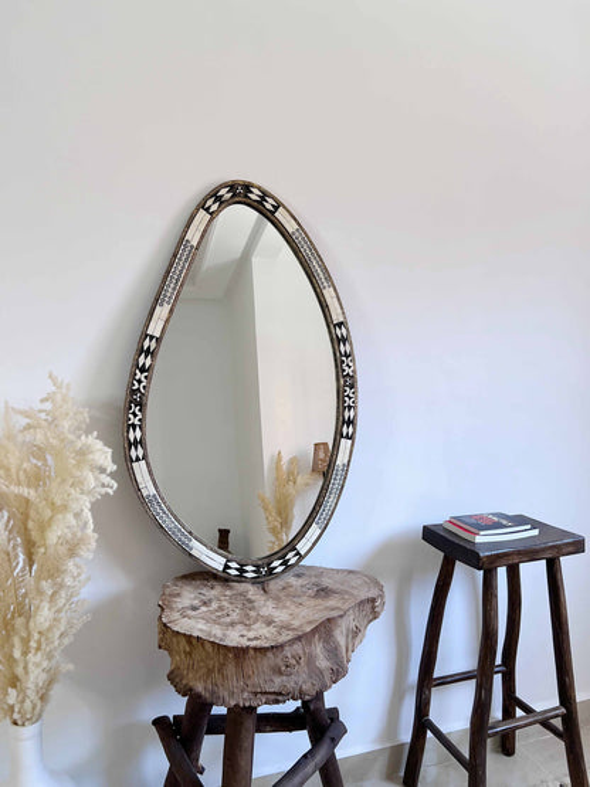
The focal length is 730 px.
the mirror glass end-to-end length:
77 cm
the mirror frame @ column 149, row 359 measured width:
49 cm
estimated depth of the wooden stump table:
131 cm
the mirror glass est. width:
41 cm
length (the stacked book @ column 491, row 526):
22 cm
